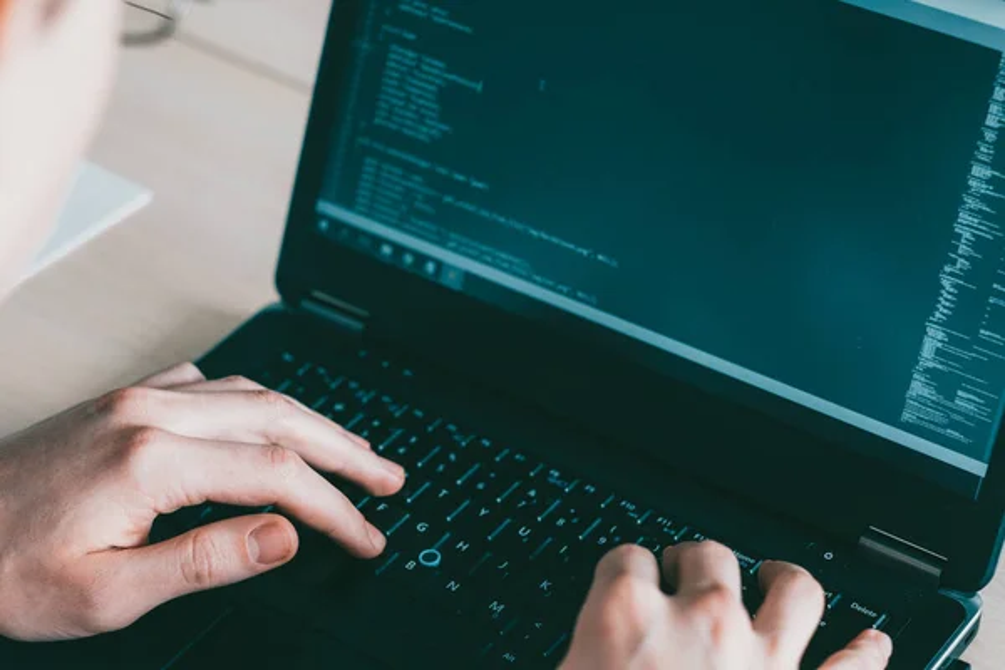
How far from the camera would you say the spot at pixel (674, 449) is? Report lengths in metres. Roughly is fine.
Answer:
0.90
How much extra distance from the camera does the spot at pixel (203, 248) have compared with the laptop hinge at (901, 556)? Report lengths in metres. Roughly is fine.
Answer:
0.19
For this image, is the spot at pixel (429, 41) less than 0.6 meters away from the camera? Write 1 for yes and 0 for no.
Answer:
0
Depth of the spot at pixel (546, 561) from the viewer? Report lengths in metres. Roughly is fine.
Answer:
0.85
